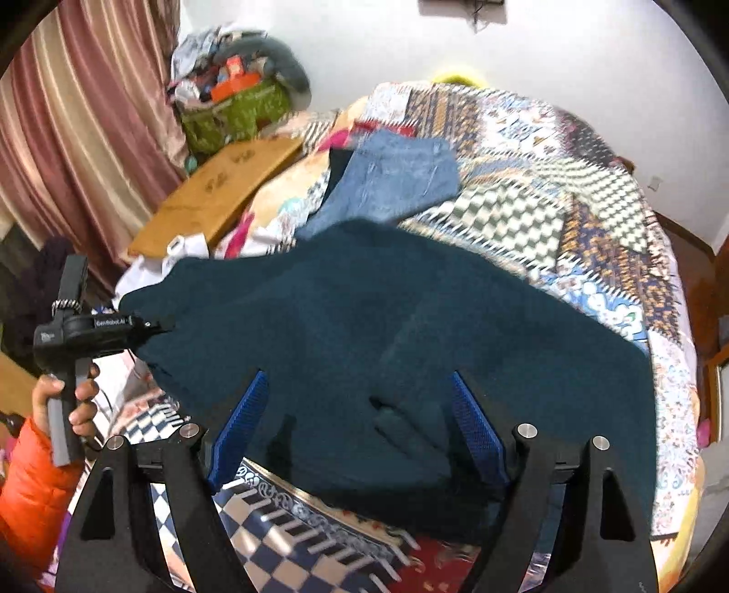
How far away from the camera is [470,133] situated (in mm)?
526

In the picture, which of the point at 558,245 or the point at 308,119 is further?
the point at 308,119

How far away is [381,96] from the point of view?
60.4cm

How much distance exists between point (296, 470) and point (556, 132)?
73.6cm

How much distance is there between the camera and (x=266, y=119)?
3.311ft

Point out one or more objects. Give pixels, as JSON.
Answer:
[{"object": "orange sleeve", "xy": [32, 493]}]

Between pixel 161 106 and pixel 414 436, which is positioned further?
pixel 161 106

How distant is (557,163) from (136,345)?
67.8 cm

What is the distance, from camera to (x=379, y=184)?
429 millimetres

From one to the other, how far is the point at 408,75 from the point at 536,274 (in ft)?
4.618

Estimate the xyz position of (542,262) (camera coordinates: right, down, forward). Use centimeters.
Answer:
(22.5, -4.9, 28.4)

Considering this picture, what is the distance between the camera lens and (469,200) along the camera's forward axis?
0.302 meters

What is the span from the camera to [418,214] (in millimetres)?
337

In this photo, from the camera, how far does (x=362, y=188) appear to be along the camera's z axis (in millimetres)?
432

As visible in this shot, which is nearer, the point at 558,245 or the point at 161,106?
the point at 558,245

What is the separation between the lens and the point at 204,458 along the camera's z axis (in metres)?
0.061

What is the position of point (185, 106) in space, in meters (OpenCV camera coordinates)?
(-1.001, -1.144, 1.112)

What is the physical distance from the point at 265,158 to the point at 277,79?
3.399 feet
